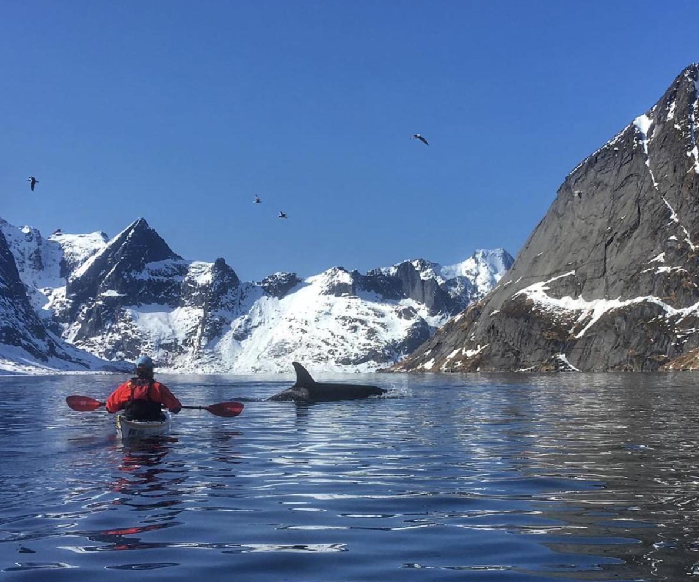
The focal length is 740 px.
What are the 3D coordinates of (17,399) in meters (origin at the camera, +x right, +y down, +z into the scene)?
(-30.31, 9.91, 67.94)

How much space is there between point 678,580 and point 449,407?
39.9 m

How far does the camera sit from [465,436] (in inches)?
1126

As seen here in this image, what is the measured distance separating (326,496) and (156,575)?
6.08 m

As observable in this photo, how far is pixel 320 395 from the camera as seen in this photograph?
5484 cm

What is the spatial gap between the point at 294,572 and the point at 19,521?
19.7 feet

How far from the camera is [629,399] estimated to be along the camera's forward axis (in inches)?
2073

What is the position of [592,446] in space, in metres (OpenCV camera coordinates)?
(7.86, 5.01, 24.06)

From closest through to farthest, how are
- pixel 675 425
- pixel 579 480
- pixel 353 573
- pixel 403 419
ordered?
pixel 353 573 → pixel 579 480 → pixel 675 425 → pixel 403 419

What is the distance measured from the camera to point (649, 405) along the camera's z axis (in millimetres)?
45000

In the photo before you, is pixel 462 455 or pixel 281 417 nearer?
pixel 462 455

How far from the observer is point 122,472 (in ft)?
63.8

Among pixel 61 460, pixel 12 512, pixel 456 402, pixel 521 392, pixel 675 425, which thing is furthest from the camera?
pixel 521 392

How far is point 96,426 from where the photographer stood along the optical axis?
33969 mm

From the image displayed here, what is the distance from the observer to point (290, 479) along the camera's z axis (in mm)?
18250

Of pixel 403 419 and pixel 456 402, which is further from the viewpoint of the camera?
pixel 456 402

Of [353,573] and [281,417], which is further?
[281,417]

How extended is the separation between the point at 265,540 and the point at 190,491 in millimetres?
5174

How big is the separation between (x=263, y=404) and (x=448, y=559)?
1637 inches

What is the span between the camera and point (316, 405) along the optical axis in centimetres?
4919

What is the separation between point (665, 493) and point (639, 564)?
18.3ft

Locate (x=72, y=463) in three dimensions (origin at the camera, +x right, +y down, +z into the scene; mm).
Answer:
(-7884, 4918, 21203)

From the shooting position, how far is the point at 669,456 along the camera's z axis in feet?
68.1
